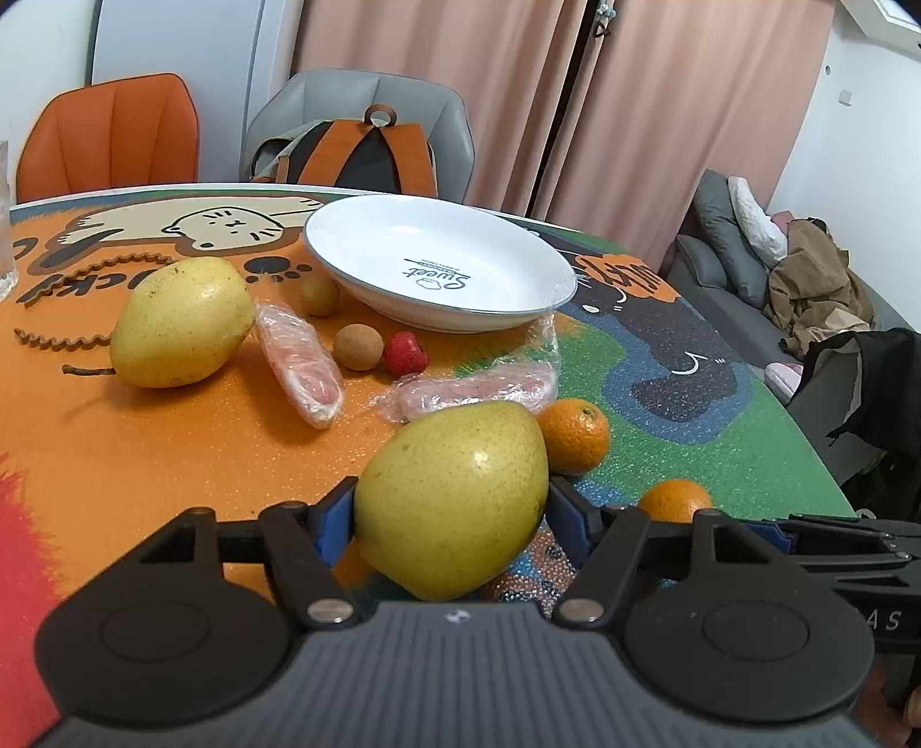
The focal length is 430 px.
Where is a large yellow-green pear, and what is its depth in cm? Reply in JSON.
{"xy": [452, 497], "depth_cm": 11.5}
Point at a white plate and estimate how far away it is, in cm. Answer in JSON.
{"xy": [439, 266], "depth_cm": 34.6}
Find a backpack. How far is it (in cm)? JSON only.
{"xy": [356, 154], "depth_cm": 68.0}
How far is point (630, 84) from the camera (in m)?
1.279
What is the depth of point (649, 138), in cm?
146.4
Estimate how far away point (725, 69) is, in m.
1.243
